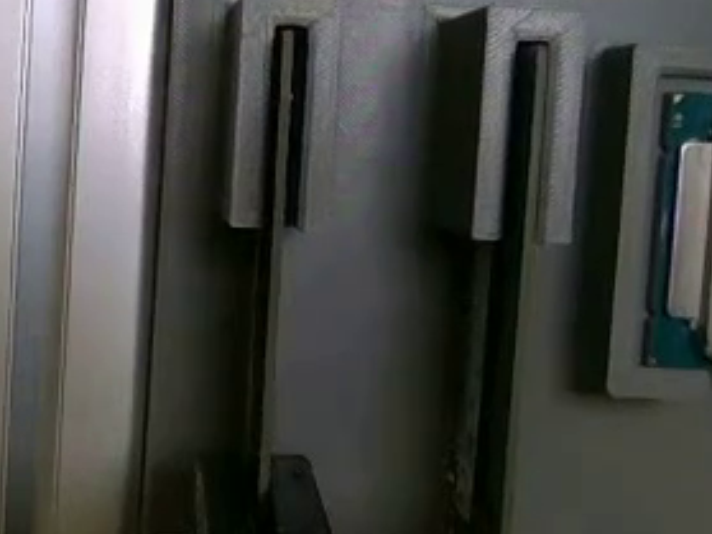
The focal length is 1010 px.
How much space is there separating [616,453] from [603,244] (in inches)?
1.50

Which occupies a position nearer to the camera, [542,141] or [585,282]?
[542,141]

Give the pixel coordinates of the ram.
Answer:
[264,330]

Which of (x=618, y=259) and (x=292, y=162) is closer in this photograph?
(x=292, y=162)

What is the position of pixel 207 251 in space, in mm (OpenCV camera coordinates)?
(-26, -3, 173)

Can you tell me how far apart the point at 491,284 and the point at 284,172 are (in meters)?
0.038

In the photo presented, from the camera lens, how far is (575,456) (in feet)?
0.615

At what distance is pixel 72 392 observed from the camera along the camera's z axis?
17.3 centimetres

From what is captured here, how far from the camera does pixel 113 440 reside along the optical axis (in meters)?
0.176

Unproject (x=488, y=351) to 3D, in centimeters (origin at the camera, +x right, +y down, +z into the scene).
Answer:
(2.0, 1.3, 16.5)

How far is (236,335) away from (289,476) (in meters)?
0.037

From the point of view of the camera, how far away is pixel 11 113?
166mm

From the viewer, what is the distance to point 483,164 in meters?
0.155

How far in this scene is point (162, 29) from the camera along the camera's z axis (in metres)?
0.170

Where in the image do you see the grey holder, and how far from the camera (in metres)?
(378, 315), 0.178 metres

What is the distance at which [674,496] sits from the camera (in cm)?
19.2

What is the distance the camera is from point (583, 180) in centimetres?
18.2

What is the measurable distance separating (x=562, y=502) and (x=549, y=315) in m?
0.033
